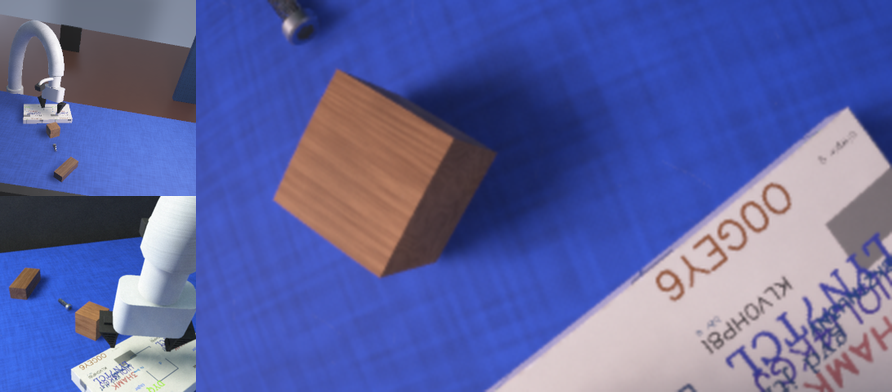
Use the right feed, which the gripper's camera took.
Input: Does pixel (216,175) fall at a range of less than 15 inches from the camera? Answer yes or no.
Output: Yes.
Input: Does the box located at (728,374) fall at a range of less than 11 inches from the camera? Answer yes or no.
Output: Yes.
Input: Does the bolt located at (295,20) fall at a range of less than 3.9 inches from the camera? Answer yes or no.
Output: No.
